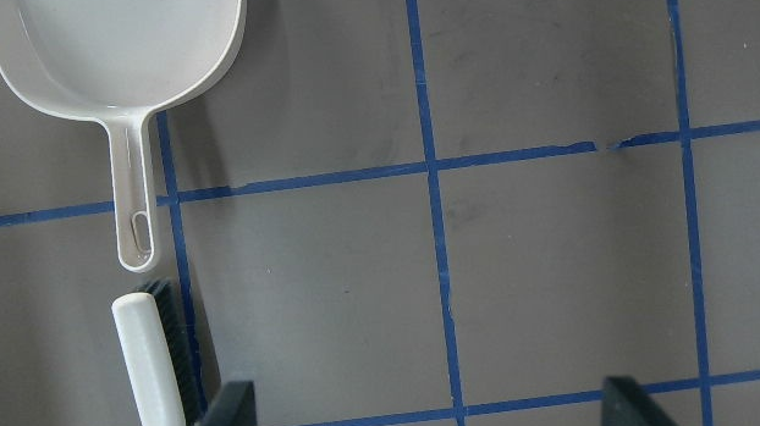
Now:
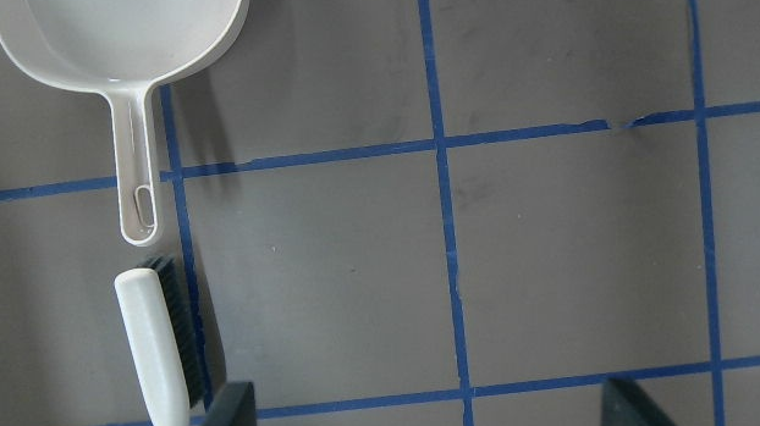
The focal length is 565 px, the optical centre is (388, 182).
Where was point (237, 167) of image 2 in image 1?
[233, 191]
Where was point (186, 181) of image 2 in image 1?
[182, 205]
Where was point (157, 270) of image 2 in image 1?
[153, 294]
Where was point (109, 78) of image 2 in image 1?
[107, 106]
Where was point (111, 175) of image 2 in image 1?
[109, 200]
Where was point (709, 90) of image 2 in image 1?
[693, 112]
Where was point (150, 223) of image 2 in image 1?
[147, 249]
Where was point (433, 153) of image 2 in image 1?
[424, 175]
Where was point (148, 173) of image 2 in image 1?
[145, 200]
